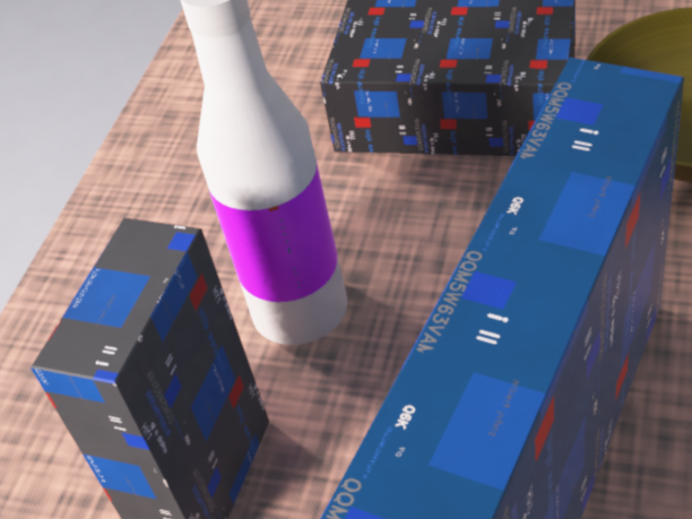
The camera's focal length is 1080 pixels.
From where the picture was taken, pixel 452,478 is about 14.8 inches away.
Between the box @ 444,70 and the bottle @ 261,172, the distance is 8.2 inches.
The camera sees the bottle @ 261,172 at a depth of 21.6 inches.
The box @ 444,70 appears at a camera distance of 27.8 inches.
Of pixel 411,472 and pixel 122,112, the one sitting further away is pixel 122,112.
Pixel 32,153 is at a depth of 87.2 inches.
In this image, the depth of pixel 625,45 is roughly 28.9 inches.
From the viewpoint of this photo, pixel 97,303 is 18.7 inches away.
